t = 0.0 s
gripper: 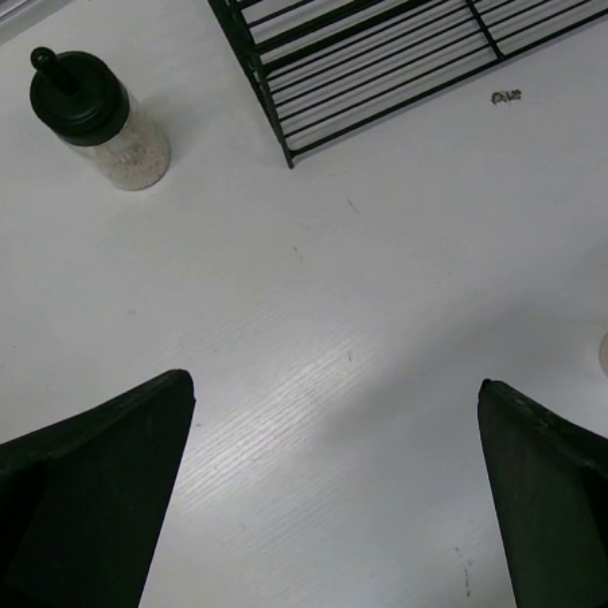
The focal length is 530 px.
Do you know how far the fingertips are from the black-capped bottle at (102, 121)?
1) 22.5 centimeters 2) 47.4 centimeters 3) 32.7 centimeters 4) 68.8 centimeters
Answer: 3) 32.7 centimeters
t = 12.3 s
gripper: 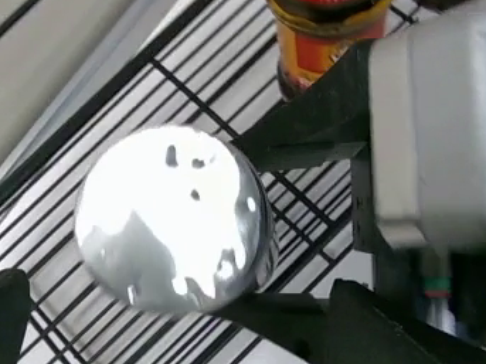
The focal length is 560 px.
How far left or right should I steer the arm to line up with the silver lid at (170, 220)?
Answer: Left: 0.2 centimeters
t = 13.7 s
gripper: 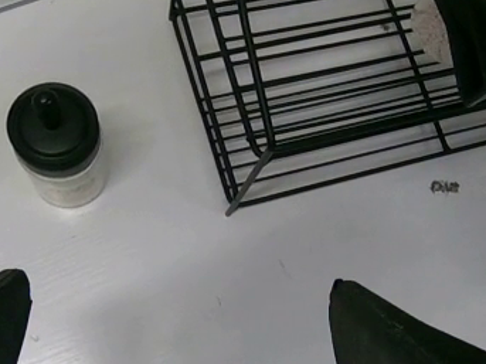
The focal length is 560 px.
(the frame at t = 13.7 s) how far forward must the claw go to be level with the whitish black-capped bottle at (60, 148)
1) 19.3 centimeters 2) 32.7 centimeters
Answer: 1) 19.3 centimeters
